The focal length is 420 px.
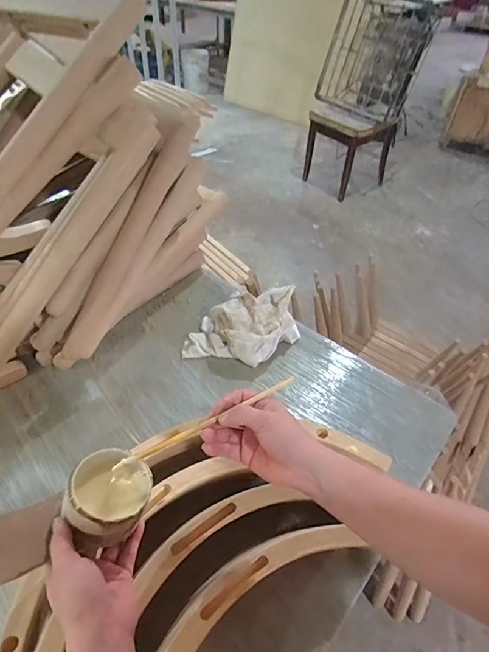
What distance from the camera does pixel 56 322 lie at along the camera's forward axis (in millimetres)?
687

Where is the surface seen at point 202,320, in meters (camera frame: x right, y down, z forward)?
(-0.087, -0.012, 0.859)

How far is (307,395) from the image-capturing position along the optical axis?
0.75 m

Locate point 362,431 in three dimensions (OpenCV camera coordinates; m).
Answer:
(0.196, 0.175, 0.694)

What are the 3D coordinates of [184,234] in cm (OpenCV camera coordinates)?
(-12.7, -19.4, 88.4)

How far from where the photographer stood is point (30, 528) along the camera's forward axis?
410 millimetres

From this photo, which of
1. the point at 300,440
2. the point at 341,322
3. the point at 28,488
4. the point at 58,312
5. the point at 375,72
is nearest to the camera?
the point at 300,440

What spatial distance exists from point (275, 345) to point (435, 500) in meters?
0.44

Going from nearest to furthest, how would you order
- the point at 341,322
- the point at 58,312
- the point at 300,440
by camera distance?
the point at 300,440 → the point at 58,312 → the point at 341,322

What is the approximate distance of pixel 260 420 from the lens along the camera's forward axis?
42.4cm

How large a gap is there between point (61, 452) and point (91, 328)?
203mm

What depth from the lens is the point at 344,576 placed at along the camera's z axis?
0.53 m

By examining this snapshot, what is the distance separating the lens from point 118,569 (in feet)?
1.36

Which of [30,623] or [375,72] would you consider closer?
[30,623]

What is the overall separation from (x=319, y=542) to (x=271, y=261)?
6.550 ft

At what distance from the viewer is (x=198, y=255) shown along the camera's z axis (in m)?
0.97

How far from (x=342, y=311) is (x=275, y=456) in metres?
1.07

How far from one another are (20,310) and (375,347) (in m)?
1.15

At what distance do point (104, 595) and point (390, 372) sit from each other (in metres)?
1.23

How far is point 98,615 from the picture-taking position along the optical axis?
33.8 centimetres

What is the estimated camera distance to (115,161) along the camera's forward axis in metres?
0.60

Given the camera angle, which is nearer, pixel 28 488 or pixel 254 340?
pixel 28 488

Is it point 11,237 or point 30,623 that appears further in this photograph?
point 11,237
